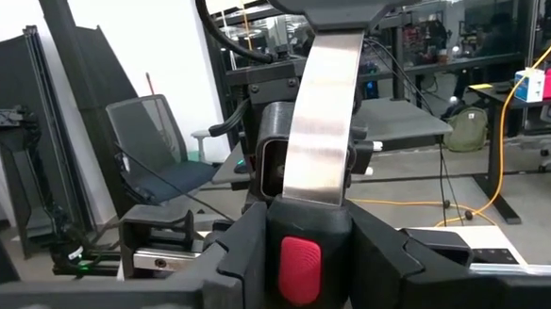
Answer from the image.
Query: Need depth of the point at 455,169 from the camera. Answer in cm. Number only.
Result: 297.4
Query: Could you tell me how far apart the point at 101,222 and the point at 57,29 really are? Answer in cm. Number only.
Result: 292.7
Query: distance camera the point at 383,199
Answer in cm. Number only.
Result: 266.1
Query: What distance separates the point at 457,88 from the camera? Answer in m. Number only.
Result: 3.817
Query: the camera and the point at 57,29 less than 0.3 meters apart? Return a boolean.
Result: false
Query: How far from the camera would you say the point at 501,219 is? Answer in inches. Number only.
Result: 83.0
